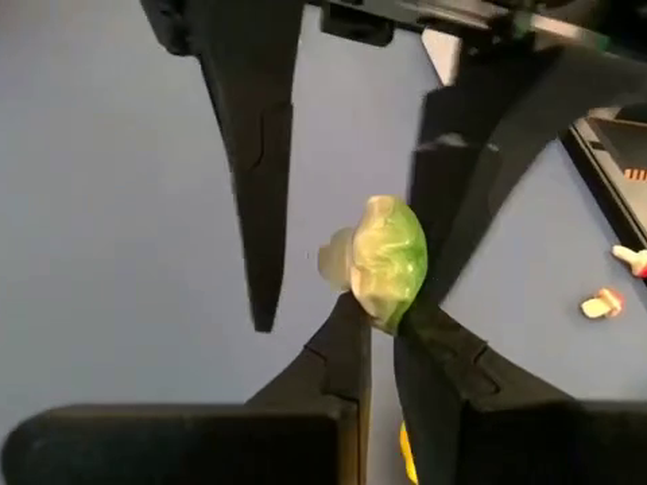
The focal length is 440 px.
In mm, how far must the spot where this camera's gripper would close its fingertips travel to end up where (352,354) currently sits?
37

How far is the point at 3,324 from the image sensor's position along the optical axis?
0.224 meters

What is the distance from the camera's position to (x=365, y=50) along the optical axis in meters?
0.491

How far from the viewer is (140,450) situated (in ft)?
0.116

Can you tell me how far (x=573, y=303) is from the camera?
0.382 metres

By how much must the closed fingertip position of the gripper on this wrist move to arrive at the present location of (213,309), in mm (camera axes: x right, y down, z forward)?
(-78, 22, 158)

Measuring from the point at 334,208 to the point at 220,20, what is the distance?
0.269 meters

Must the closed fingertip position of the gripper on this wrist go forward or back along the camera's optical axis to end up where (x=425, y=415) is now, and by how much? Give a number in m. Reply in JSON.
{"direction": "back", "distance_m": 0.031}

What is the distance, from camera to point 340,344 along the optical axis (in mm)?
76

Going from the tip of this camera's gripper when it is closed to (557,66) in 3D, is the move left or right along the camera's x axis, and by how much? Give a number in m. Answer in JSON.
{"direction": "right", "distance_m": 0.036}

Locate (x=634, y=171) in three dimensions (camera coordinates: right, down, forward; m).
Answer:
(1.819, -0.414, 2.524)

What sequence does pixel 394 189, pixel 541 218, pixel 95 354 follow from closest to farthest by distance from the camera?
pixel 95 354 < pixel 394 189 < pixel 541 218

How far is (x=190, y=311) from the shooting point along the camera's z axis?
0.261m

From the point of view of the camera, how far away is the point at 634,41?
114 mm

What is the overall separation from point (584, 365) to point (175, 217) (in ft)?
1.089

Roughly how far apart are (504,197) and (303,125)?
0.302m

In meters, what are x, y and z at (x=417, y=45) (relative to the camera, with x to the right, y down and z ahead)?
(0.116, -0.245, 0.541)

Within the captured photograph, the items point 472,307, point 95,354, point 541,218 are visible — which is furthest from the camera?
point 541,218

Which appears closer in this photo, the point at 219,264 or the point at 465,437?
the point at 465,437

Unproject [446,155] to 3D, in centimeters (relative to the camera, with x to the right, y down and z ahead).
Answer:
(3.2, -2.3, 11.4)

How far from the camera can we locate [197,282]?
0.893 feet

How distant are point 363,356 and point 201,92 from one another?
34.0 cm

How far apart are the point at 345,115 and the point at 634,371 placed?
1.100 ft

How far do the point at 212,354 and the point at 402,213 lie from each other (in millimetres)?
185

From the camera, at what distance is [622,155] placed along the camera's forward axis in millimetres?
2594

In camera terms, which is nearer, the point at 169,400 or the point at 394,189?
the point at 169,400

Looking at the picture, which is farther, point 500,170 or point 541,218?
point 541,218
